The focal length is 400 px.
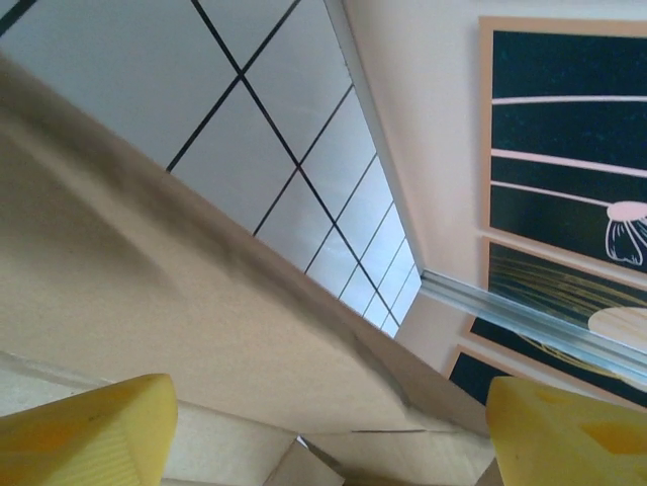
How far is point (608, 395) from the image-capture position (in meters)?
0.66

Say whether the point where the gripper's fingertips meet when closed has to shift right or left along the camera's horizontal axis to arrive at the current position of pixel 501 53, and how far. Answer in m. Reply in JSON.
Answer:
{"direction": "right", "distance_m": 0.140}

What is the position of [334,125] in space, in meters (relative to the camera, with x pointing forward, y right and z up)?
(0.366, 0.011, 0.110)

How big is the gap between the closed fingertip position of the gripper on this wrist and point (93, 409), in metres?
0.05

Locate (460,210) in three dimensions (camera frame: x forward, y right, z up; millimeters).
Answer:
(551, 192, 49)

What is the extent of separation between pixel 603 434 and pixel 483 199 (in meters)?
0.47

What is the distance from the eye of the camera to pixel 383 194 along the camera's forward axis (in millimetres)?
502

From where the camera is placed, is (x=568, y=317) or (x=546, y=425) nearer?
(x=546, y=425)

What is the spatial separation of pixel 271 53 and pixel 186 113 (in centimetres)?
8.1

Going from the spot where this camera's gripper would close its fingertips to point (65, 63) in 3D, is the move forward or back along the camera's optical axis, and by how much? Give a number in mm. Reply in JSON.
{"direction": "forward", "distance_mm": 87}

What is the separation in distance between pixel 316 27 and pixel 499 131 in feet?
0.66

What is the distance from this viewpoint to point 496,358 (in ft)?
2.43

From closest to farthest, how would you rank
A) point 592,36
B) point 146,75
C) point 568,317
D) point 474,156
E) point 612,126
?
point 146,75 < point 592,36 < point 612,126 < point 474,156 < point 568,317

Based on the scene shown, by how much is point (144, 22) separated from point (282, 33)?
0.11 m

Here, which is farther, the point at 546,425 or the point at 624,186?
the point at 624,186

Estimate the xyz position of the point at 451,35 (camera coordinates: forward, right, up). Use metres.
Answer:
(0.320, 0.105, 0.169)

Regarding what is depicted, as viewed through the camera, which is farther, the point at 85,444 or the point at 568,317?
the point at 568,317

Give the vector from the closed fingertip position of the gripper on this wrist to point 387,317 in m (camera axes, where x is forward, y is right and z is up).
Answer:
(0.585, 0.111, -0.088)

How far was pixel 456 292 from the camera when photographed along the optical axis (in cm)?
80.3

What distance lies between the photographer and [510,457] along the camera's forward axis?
3.07 inches

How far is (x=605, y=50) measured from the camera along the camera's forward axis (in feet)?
0.89

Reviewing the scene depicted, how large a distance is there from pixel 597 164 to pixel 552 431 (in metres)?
0.38

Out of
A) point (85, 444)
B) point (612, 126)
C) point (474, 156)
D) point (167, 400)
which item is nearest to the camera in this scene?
point (85, 444)

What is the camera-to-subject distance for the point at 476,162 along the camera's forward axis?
445 mm

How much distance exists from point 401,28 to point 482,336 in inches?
24.07

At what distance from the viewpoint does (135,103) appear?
0.21 meters

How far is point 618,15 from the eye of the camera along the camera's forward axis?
25.0 cm
